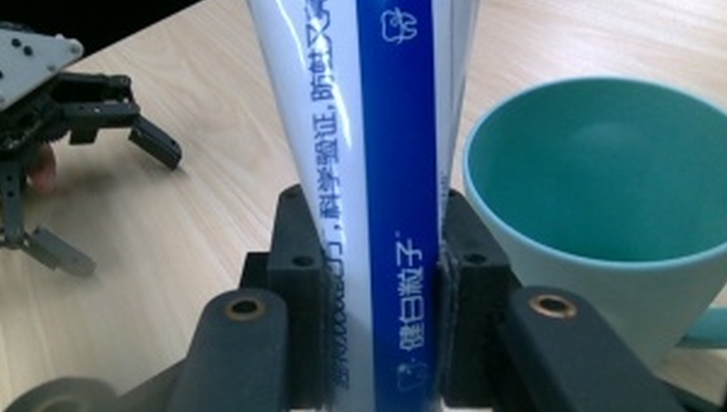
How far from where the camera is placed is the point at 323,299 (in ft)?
0.27

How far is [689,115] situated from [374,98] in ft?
0.50

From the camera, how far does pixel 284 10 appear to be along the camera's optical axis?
0.249 ft

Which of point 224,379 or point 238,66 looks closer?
point 224,379

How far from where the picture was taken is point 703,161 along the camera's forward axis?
18.6 cm

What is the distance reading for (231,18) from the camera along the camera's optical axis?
518 mm

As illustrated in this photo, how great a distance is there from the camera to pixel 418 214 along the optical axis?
3.23 inches

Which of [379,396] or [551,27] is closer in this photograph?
[379,396]

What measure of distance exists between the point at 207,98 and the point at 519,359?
15.83 inches

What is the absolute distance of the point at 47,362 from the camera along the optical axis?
10.85 inches

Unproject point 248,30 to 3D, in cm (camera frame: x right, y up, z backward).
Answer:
(-11.1, 16.8, -49.3)

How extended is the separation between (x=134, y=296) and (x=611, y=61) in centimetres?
33.9

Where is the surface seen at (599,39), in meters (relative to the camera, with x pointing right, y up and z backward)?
(0.164, 0.117, -0.380)

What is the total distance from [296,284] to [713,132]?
164 mm

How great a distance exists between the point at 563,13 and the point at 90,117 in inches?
13.88

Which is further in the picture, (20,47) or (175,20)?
(175,20)

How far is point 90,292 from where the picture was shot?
306 millimetres

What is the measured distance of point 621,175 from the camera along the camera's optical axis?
0.707ft

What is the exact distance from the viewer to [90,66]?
0.51 meters

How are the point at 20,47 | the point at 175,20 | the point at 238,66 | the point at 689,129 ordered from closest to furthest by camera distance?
1. the point at 689,129
2. the point at 20,47
3. the point at 238,66
4. the point at 175,20

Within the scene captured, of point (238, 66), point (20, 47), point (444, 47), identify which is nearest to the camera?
point (444, 47)

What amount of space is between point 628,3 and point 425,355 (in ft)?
1.33

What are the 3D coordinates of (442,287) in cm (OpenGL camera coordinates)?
(1.2, -1.3, -8.5)
